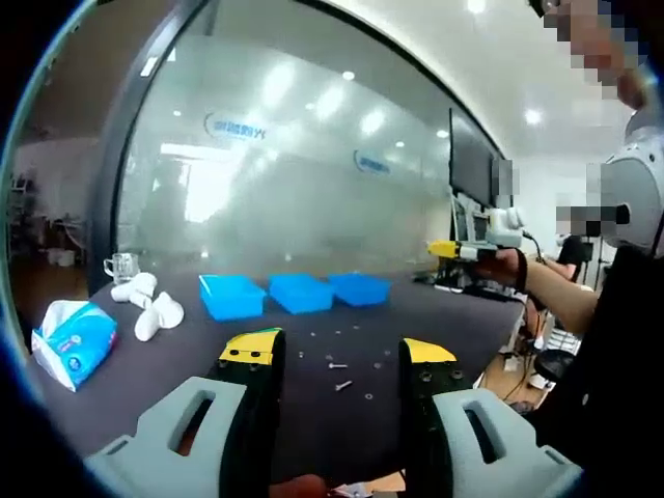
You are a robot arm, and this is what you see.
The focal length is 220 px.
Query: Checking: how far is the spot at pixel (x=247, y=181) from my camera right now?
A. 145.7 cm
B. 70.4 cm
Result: B
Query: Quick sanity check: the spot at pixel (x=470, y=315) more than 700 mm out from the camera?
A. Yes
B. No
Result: B
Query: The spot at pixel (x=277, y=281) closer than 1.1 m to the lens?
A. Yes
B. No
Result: A
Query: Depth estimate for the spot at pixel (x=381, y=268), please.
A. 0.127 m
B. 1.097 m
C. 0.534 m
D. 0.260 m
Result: B
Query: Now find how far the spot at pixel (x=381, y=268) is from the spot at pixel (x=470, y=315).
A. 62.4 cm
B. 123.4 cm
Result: A
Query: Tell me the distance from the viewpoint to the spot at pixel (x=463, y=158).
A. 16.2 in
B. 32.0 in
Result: B
